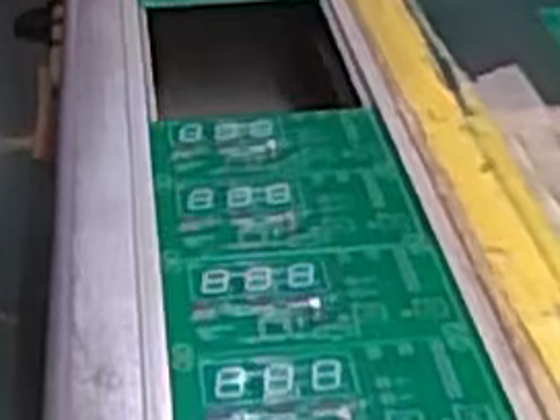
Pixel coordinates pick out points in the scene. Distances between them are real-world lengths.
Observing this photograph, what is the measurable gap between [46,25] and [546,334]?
4.186 ft

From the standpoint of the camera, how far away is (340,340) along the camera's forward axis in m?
0.57

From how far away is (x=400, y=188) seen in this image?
27.21 inches

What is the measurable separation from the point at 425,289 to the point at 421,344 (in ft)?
0.16

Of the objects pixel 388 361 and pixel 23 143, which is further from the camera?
pixel 23 143

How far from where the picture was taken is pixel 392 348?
1.848ft

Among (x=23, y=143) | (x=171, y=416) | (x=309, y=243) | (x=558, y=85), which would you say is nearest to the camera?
(x=171, y=416)

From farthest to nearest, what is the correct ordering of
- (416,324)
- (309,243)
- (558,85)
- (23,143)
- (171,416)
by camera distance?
(23,143) > (558,85) > (309,243) > (416,324) > (171,416)

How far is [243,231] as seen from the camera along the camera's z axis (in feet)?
2.15

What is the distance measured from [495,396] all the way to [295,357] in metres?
0.08

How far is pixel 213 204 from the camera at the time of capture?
26.80 inches

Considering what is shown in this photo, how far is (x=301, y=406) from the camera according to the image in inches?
20.75

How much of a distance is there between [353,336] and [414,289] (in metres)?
0.05

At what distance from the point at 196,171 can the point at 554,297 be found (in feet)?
0.71

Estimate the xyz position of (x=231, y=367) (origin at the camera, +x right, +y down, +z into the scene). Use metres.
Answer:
(-0.019, 0.063, 0.553)

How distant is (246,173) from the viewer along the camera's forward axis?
0.71 meters

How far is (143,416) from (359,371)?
9.0cm

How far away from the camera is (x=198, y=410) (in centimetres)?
53.0

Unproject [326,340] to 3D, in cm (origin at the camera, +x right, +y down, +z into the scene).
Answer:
(1.9, 5.4, 57.0)

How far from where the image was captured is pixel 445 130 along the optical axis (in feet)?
2.38

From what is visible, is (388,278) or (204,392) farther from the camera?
(388,278)

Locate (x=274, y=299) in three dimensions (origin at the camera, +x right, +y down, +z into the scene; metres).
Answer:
(-0.002, 0.039, 0.597)

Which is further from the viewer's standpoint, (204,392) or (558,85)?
(558,85)
